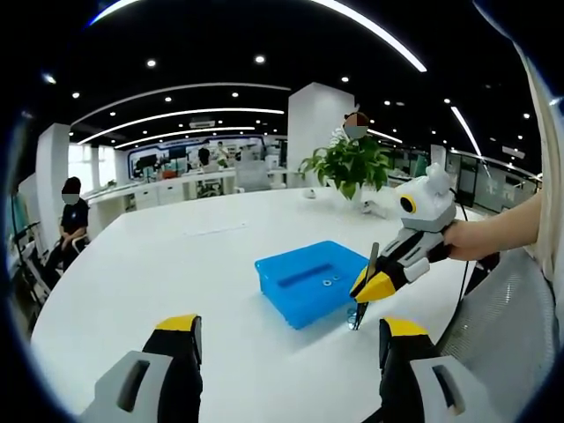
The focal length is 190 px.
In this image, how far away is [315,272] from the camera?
348mm

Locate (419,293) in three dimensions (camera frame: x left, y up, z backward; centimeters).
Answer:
(-23.9, -12.1, -27.4)

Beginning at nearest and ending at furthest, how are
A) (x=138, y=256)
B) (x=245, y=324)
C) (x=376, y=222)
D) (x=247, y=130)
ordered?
(x=245, y=324) < (x=138, y=256) < (x=376, y=222) < (x=247, y=130)

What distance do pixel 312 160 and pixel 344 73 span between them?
9.544ft

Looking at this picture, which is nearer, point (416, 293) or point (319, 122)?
point (416, 293)

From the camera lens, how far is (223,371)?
0.156 meters

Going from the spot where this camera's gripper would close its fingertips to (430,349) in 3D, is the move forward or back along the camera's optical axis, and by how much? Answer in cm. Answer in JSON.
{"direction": "back", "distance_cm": 6.0}

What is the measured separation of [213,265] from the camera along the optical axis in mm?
367

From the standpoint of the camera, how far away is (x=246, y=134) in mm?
4711

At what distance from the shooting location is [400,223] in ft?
2.109

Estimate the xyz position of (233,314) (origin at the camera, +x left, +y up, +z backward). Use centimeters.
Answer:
(8.6, -12.6, -24.6)

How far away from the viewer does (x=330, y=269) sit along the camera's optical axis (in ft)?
1.184

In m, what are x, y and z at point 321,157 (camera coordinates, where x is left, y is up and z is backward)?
(-0.125, 0.311, -0.756)

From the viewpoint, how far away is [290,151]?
132.55 inches

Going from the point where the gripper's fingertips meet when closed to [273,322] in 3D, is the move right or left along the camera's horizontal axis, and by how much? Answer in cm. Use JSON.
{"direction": "left", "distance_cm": 3.0}

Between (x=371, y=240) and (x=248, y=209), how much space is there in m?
0.509

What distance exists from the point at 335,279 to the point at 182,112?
5.019 meters

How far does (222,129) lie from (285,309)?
550.0 cm

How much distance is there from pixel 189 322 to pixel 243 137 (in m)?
5.448

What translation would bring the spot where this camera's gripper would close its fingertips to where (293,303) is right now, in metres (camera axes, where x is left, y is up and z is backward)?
(0.003, -0.030, -0.093)

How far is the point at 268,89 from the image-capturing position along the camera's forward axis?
10.573ft

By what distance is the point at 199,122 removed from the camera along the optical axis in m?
4.136

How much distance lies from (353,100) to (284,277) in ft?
12.080

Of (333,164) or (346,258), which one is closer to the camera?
(346,258)

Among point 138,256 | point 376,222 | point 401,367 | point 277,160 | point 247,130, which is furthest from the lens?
point 247,130

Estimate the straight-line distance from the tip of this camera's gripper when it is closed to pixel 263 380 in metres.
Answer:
0.117

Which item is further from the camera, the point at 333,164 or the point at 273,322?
the point at 333,164
